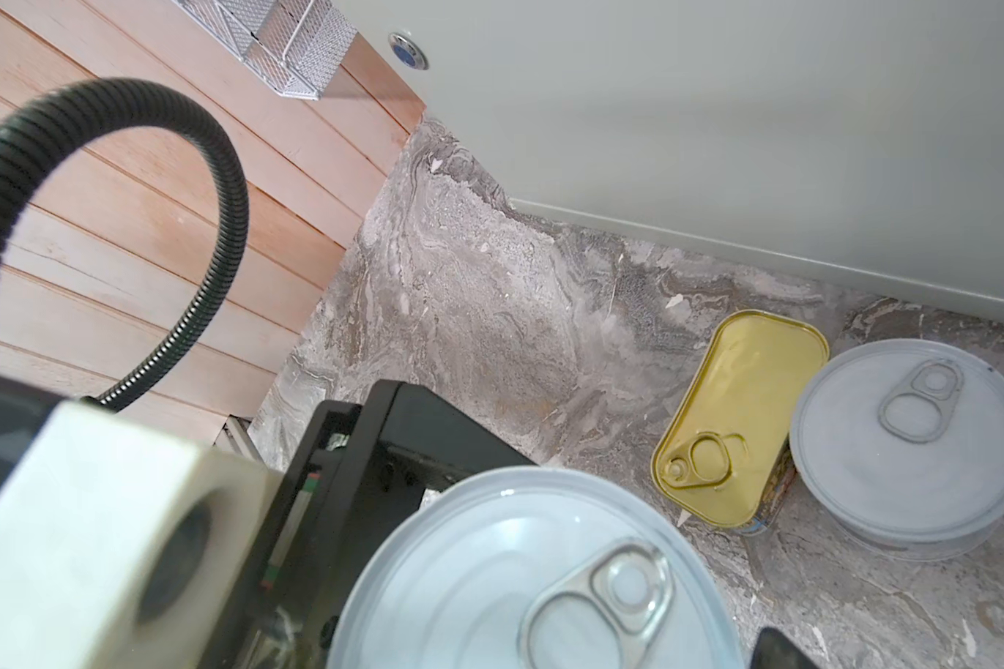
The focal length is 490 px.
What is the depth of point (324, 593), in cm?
12.3
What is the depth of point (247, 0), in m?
0.485
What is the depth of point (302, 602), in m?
0.120
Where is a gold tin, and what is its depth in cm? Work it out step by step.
Position in the image: (720, 464)
Opposite edges: (698, 517), (796, 321)
Size in the image = √((796 − 698)² + (517 − 321)²) = 219 px
Physical size ≈ 10.1 cm
Distance = focal length × physical size / size in the image = 490 × 10.1 / 219 = 22.6 cm
